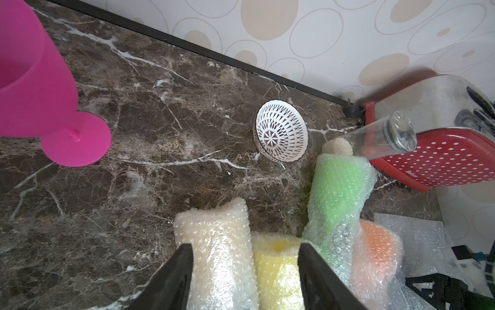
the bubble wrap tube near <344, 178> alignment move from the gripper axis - 18.1 centimeters to the right / 8.9 centimeters down
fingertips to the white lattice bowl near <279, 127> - 29.5 centimeters
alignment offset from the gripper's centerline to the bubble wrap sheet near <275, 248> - 4.3 centimeters to the right / 13.0 centimeters down
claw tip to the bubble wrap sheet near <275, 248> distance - 16.9 centimeters
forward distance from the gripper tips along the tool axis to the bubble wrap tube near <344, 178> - 20.0 centimeters
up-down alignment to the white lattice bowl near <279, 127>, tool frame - 2.8 centimeters down
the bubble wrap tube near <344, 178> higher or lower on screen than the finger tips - higher
